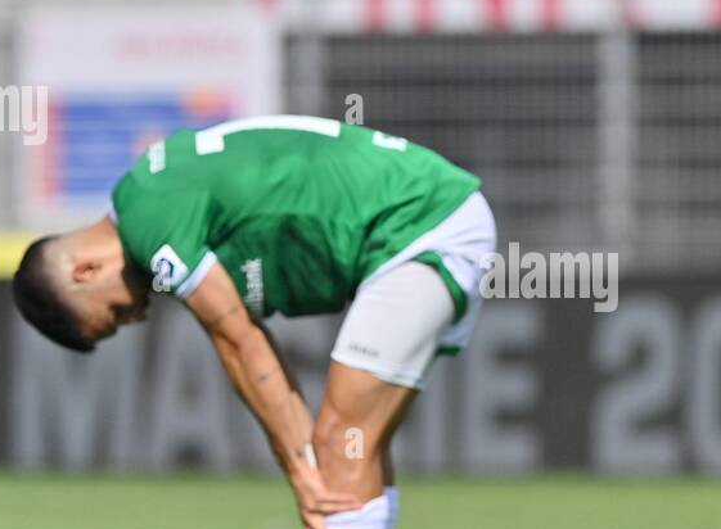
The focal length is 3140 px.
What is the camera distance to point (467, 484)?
68.3 feet

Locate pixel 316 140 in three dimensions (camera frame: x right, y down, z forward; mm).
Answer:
(-130, -370, 9419)

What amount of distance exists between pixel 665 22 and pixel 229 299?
13.5 m

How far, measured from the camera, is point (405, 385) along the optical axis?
918cm

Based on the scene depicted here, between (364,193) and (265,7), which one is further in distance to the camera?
(265,7)

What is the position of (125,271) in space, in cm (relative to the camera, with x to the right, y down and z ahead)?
(-69, 2, 931)

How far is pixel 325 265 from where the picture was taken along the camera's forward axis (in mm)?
9377

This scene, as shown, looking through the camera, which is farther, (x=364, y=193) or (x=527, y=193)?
(x=527, y=193)

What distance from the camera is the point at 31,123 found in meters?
23.2

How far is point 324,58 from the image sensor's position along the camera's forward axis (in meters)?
22.9

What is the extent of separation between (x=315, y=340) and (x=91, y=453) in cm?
183

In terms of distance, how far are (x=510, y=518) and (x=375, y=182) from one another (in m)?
8.69

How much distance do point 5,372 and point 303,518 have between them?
12.6 m

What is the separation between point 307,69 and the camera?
2273 cm

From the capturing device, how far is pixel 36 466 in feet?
71.8

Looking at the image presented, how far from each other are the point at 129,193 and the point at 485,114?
1311cm

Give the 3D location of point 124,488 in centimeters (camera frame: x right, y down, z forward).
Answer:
(-153, 146, 2049)

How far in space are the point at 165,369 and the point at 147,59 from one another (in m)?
2.94

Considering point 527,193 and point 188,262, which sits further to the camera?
point 527,193

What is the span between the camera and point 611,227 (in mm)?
21463

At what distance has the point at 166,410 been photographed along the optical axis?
70.6 feet
